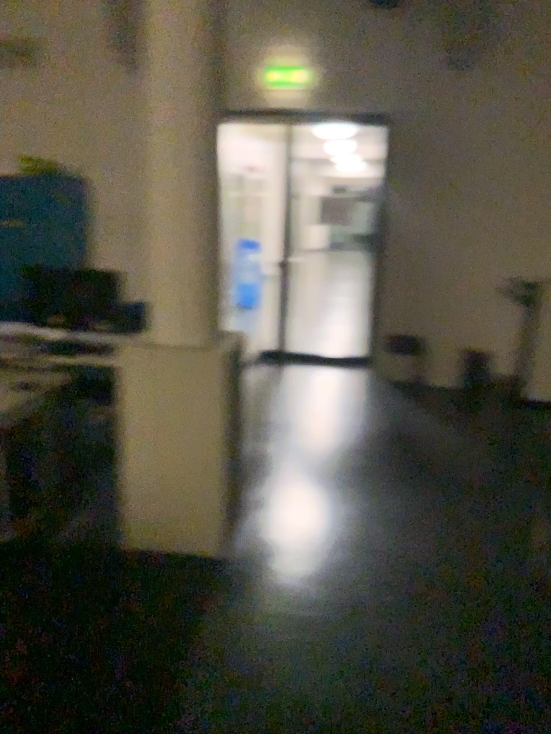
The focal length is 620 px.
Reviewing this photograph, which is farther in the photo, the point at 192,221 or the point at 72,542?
the point at 72,542

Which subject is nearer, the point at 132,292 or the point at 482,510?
the point at 132,292

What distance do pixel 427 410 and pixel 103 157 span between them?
3299 mm

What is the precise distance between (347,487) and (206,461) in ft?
3.54

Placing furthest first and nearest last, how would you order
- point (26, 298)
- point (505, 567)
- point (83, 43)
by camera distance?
point (26, 298), point (505, 567), point (83, 43)

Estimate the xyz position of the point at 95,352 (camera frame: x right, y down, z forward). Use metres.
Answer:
(-0.96, -0.03, 3.33)

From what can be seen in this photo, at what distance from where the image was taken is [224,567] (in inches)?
107

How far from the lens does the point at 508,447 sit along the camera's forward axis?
4156 mm

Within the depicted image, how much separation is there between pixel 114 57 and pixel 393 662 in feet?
8.12

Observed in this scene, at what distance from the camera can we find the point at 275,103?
8.19 feet

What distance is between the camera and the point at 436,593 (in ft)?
8.46

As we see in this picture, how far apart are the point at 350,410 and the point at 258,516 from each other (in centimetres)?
192

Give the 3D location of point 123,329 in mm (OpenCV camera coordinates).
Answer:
(-641, -124, 2643)

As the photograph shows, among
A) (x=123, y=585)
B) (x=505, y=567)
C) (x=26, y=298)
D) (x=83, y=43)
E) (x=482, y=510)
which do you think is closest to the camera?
(x=83, y=43)

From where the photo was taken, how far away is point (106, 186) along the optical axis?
2.52 meters

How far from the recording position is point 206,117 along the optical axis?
2.51 m

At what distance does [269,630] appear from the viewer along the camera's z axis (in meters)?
2.32

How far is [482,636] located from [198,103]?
233 cm

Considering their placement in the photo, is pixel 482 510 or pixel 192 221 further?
pixel 482 510

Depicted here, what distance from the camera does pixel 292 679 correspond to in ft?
6.87

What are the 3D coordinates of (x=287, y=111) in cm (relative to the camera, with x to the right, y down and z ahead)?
(5, -101, 254)

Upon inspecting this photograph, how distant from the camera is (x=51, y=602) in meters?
2.47

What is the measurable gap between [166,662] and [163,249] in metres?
1.58
